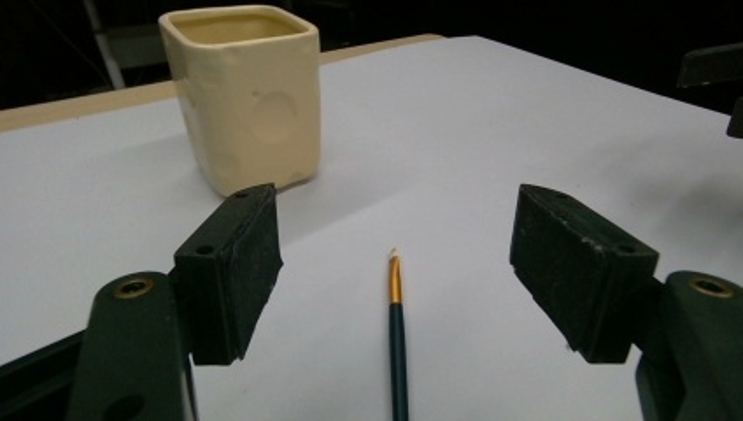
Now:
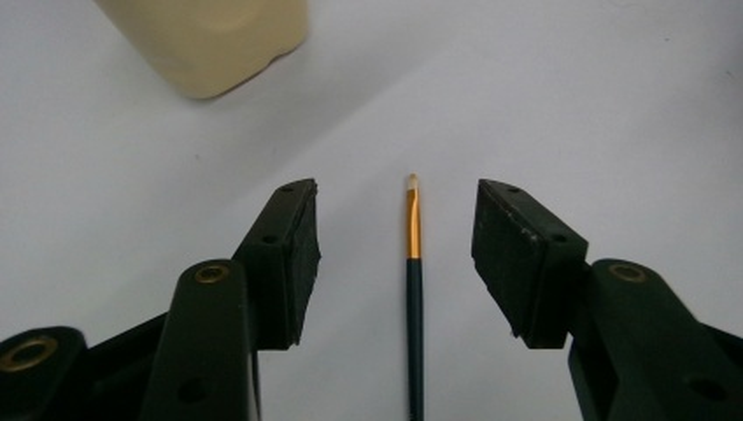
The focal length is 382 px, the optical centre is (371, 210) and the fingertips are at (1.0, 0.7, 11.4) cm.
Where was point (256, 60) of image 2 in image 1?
[280, 175]
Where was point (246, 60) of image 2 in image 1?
[274, 172]
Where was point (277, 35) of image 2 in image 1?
[298, 160]
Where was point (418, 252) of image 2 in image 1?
[398, 297]
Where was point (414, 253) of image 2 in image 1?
[395, 298]
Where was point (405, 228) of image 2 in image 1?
[387, 285]
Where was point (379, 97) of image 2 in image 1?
[367, 208]
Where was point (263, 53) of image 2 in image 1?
[286, 170]
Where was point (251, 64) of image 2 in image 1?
[276, 176]
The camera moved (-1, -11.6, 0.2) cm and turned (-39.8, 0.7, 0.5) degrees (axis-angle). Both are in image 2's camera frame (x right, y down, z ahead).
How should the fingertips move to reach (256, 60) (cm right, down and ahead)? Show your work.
In image 1: (280, 175)
Lens distortion: small
Without the rotation = (280, 175) rotated by (39.8, -0.7, -0.5) degrees = (235, -172)
Shift in y = -172 - 60 = -232 px
Pixels from centre = -172 - 210 = -382 px
Depth = (focal length × move down - pixels from centre × move ahead) / shift = (382 × (-11.6) - (-382) × 0.2) / (-232) = (-4431.2 - (-76.4)) / (-232) = -4354.8 / (-232) = 18.8 cm
Right of the camera = (x - centre x) × depth / focal length = (256 - 371) × 18.8 / 382 = -5.7 cm
Down from the camera = (y - centre y) × depth / focal length = (60 - 210) × 18.8 / 382 = -7.4 cm
From the fingertips = (right, down, depth) - fingertips = (-5.7, -7.4, 18.8) - (1.0, 0.7, 11.4) = (-6.7, -8.1, 7.4) cm
Would closing now pinch that exact spot? no
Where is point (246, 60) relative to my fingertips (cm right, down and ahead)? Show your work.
In image 1: (274, 172)
Lens distortion: small
Without the rotation = (274, 172) rotated by (39.8, -0.7, -0.5) degrees = (225, -178)
Shift in y = -178 - 60 = -238 px
Pixels from centre = -178 - 210 = -388 px
Depth = (focal length × move down - pixels from centre × move ahead) / shift = (382 × (-11.6) - (-388) × 0.2) / (-238) = (-4431.2 - (-77.6)) / (-238) = -4353.6 / (-238) = 18.3 cm
Right of the camera = (x - centre x) × depth / focal length = (246 - 371) × 18.3 / 382 = -6.0 cm
Down from the camera = (y - centre y) × depth / focal length = (60 - 210) × 18.3 / 382 = -7.2 cm
From the fingertips = (right, down, depth) - fingertips = (-6.0, -7.2, 18.3) - (1.0, 0.7, 11.4) = (-7.0, -7.9, 6.9) cm
Would closing now pinch that exact spot? no
